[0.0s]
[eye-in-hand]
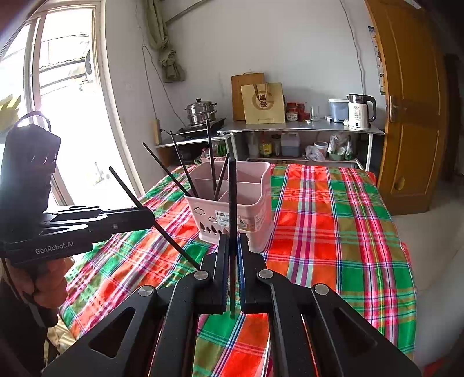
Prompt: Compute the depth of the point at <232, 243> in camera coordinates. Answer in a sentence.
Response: It's roughly 11.3 cm from the lens.

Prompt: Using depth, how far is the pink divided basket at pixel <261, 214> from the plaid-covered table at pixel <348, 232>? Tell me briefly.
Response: 19.3 cm or so.

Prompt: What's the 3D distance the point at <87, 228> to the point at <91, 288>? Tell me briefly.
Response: ~33.1 cm

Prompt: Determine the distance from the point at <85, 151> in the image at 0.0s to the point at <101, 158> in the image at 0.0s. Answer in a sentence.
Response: My estimate is 47.9 cm.

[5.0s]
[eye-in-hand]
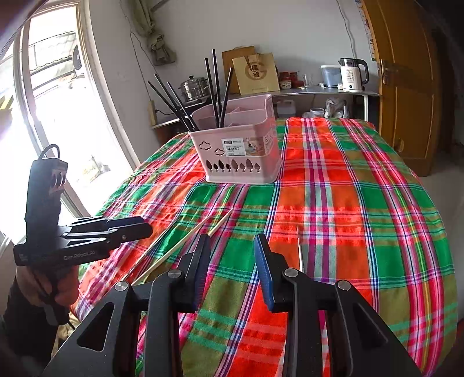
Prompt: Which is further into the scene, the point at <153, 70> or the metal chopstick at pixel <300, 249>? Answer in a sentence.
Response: The farther one is the point at <153, 70>.

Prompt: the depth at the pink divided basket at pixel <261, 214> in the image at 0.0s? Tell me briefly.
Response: Estimated at 28.8 cm.

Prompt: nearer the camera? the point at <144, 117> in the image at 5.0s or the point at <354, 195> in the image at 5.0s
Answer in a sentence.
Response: The point at <354, 195> in the image at 5.0s is nearer.

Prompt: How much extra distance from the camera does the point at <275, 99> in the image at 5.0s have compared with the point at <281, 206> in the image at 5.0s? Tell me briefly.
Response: Close to 107.0 cm.

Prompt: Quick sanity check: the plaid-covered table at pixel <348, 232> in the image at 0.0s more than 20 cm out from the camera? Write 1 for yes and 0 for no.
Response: 1

